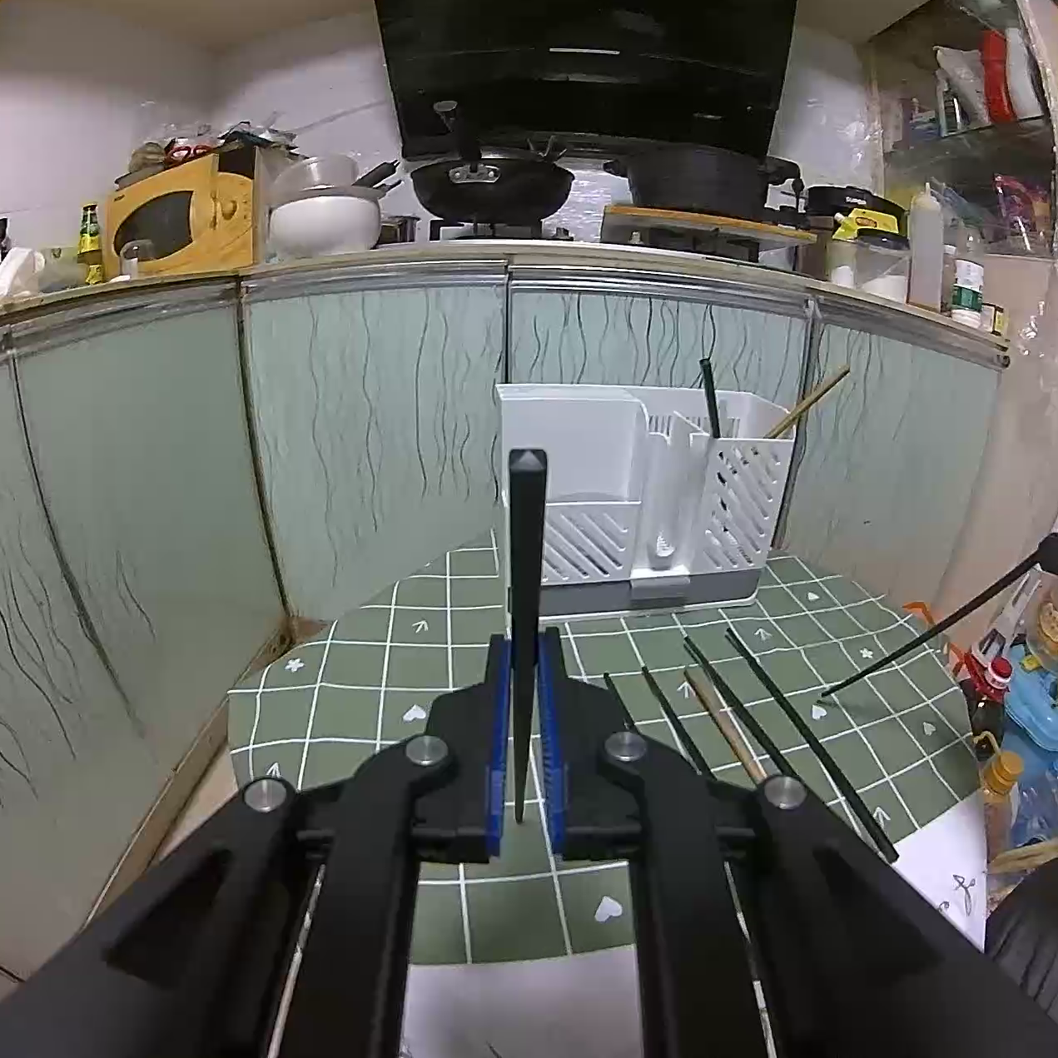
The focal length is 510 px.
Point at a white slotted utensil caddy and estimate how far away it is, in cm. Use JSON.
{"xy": [660, 511], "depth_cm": 39.8}
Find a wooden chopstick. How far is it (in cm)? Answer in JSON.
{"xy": [725, 725], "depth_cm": 31.5}
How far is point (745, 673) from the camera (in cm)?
36.5
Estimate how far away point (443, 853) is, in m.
0.07
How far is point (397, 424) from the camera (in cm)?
77.9
